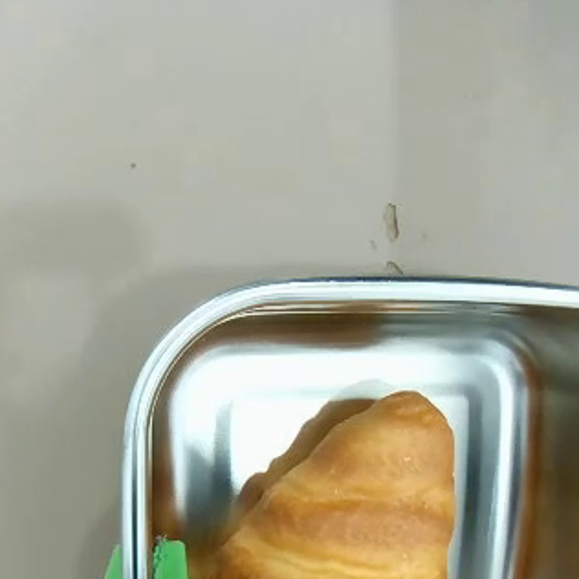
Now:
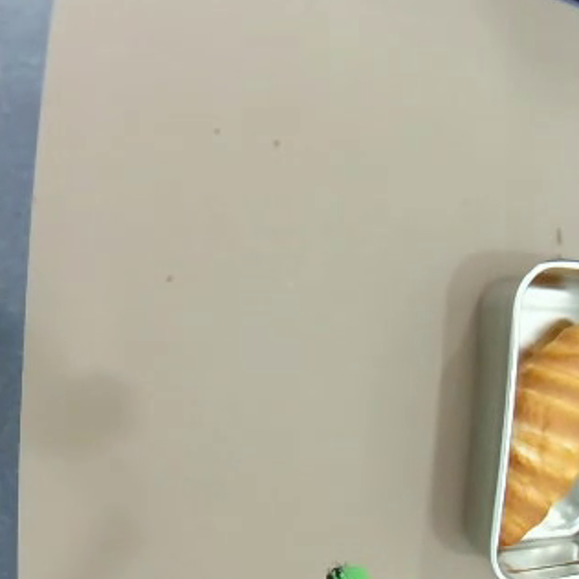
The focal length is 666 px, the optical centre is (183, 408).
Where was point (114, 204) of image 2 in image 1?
out of view
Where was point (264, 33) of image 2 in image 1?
out of view
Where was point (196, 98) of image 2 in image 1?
out of view
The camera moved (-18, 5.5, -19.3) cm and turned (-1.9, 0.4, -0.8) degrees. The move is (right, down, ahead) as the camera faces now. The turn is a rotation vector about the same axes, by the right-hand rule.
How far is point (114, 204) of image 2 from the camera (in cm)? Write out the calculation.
Same point in image 1: out of view, so can't triangulate
Estimated depth ≈ 34.3 cm
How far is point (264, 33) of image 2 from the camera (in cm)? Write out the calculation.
Same point in image 1: out of view, so can't triangulate
Estimated depth ≈ 33.1 cm
